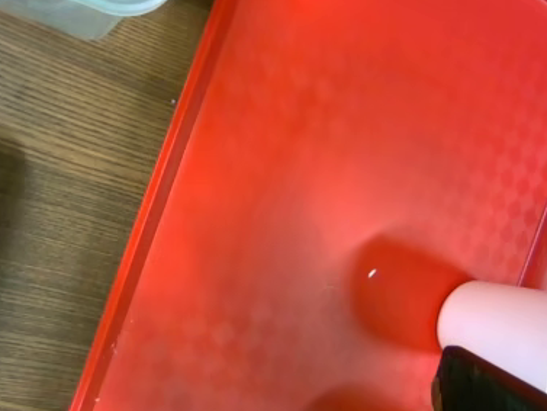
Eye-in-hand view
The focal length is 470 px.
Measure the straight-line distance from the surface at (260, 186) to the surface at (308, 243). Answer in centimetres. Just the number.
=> 4.6
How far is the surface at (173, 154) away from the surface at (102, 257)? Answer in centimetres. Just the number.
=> 6.4
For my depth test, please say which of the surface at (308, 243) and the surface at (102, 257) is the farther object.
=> surface at (308, 243)
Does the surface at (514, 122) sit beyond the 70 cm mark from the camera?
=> no
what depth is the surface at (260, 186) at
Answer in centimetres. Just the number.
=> 26.3
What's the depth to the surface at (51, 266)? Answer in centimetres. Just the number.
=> 22.0
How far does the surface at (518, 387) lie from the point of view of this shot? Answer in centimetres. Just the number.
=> 7.9
